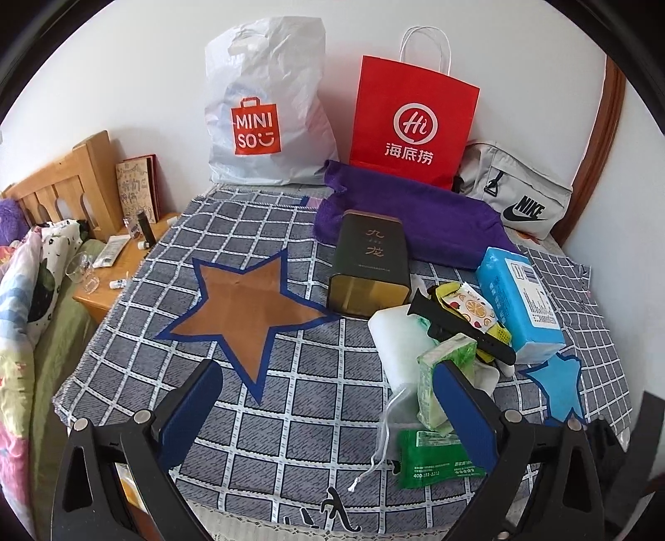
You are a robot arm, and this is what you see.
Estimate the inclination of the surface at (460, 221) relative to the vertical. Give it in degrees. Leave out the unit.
88
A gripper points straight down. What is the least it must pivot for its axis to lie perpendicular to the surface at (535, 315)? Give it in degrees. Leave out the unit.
2
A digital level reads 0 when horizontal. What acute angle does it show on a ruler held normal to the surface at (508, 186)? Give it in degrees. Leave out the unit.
18
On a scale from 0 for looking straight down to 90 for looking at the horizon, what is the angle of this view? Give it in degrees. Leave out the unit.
45
